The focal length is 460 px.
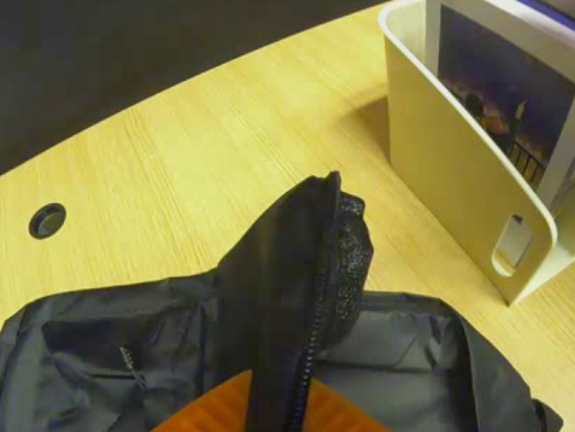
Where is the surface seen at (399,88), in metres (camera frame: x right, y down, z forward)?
(0.099, -0.125, 0.375)

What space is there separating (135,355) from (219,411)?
0.815 feet

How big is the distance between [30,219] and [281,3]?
48.2cm

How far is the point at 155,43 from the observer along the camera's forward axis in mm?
538

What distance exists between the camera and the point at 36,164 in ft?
1.939

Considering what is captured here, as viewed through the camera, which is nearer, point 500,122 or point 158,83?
point 500,122

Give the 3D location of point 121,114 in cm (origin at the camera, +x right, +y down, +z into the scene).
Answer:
(-24.2, -16.8, 61.7)

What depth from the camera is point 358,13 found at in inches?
26.27

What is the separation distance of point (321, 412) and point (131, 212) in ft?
1.427

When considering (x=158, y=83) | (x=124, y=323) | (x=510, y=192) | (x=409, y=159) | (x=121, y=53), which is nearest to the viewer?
(x=510, y=192)

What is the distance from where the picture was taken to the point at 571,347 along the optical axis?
0.329 meters

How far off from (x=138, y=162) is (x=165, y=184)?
64 mm

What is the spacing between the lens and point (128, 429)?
29.0 centimetres

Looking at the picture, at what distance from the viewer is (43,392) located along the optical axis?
0.309 m

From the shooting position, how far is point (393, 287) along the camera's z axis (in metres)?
0.395

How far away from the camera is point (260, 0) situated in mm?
556

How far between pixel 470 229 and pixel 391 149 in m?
0.136

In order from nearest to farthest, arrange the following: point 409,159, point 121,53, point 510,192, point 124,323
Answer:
1. point 510,192
2. point 124,323
3. point 409,159
4. point 121,53

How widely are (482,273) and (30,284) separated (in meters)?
0.484

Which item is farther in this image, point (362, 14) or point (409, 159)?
point (362, 14)

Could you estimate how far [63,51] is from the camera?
1.556 ft

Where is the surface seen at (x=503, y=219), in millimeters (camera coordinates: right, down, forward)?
(165, 4, 320)

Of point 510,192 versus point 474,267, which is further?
point 474,267
